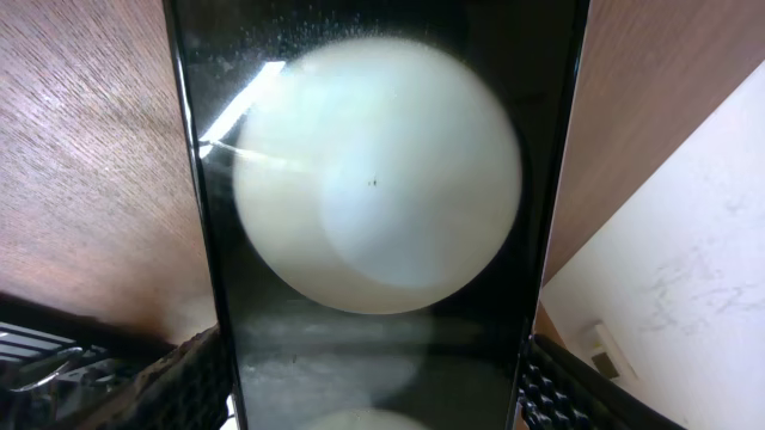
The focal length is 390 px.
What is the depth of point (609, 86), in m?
0.340
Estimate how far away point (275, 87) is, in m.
0.070
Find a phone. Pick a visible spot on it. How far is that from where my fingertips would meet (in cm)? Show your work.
Where the fingertips would meet: pixel (379, 353), depth ≈ 9.5 cm
Phone: pixel (375, 109), depth ≈ 7.1 cm
Forward = object depth − fingertip depth = 7.1 − 9.5 = -2.4 cm
Right of the fingertips ≈ 0.0 cm
Down from the fingertips ≈ -5.3 cm
Straight-line distance = √(forward² + right² + down²) = √((-2.4)² + 0.0² + (-5.3)²) = 5.8 cm
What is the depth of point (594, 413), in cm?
6.6
